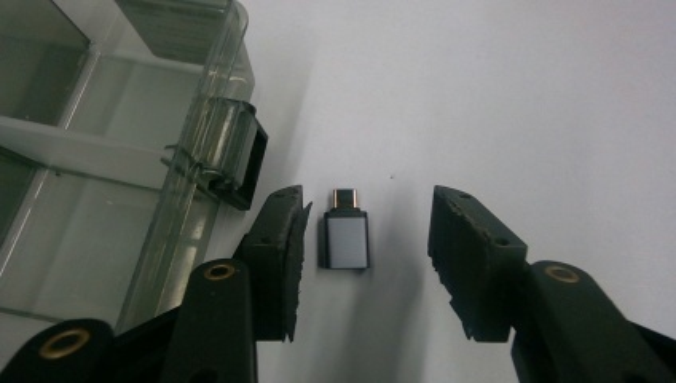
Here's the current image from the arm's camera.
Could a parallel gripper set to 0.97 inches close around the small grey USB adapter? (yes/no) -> yes
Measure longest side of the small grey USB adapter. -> approximately 1.0 inches
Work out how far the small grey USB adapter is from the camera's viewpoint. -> approximately 4.5 inches
